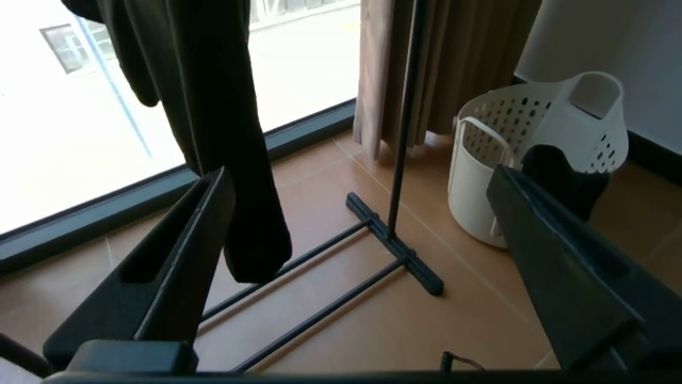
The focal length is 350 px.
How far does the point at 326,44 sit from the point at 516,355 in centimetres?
114.3

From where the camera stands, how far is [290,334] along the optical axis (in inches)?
32.32

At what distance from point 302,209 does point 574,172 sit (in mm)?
746

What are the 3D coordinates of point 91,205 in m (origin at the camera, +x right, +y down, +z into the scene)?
(-0.794, 0.040, 1.119)

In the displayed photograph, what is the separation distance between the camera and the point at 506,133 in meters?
1.117

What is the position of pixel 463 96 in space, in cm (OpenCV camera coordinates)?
(46.5, -35.5, 128.0)

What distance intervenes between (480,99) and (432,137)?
38.0 cm

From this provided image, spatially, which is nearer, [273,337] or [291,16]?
[273,337]

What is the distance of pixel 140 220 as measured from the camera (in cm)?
113.3

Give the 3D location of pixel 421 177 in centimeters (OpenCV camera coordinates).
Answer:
(29.8, -5.4, 123.0)

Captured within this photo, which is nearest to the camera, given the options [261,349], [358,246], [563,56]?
[261,349]

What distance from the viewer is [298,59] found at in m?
1.265

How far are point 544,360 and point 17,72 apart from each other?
149.3 centimetres

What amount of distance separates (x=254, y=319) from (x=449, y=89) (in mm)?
945

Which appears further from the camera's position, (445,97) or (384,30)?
(445,97)

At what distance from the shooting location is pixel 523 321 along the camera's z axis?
2.734 feet

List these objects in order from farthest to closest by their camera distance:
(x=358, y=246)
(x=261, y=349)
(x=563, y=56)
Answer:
(x=563, y=56), (x=358, y=246), (x=261, y=349)

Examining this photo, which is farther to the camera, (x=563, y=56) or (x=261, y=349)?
(x=563, y=56)

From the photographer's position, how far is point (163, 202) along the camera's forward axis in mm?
1147

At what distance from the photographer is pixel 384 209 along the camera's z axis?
1110 millimetres

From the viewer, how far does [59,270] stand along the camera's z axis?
1.001m

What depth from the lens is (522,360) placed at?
765 mm

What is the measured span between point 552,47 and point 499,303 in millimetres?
1086
